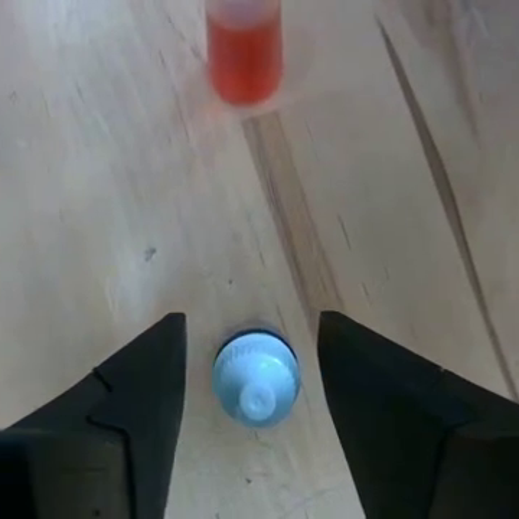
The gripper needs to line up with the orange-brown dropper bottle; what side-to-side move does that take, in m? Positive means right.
-0.007
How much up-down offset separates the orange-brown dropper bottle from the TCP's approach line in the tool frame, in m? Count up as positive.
+0.061
